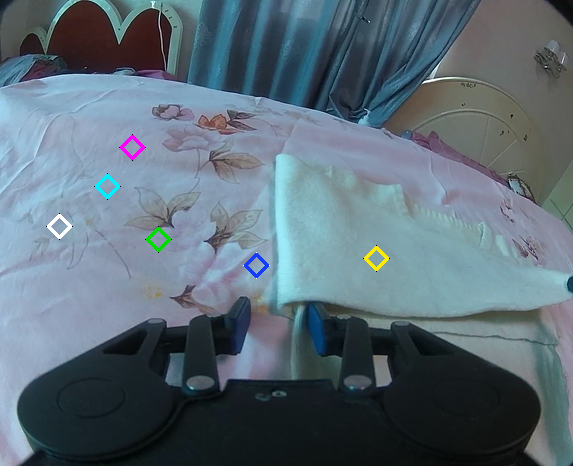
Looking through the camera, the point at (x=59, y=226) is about 14.6 centimeters away.
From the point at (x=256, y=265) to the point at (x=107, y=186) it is 14.0 centimeters.
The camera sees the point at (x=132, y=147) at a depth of 21.8 centimeters.
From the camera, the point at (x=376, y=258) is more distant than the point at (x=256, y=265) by 3.1 centimeters.
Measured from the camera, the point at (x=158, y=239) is 16.6 centimeters away.
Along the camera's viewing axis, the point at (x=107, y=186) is 18.2 centimeters out.
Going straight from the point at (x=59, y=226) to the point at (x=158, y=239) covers 8.3 centimeters.
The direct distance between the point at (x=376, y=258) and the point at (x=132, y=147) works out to 24.4 centimeters.
